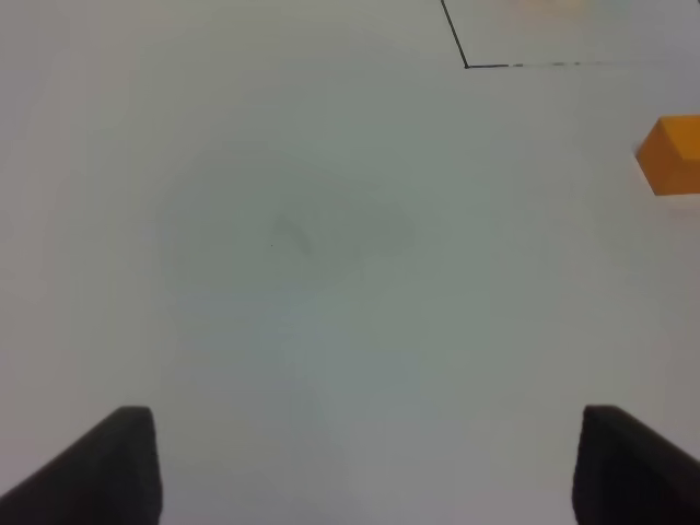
Operator: How far forward until the jaws are level with the orange block?
Robot: 32.3 cm
Operator: Does the orange block appear on the left or right relative to the tool tip?
Robot: Right
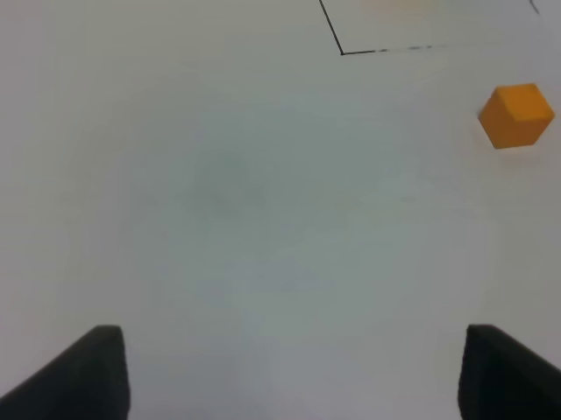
Operator: How far forward until the jaws are level with the orange block?
Robot: 32.8 cm
Operator: Does the orange block appear on the left or right relative to the tool tip?
Robot: Right
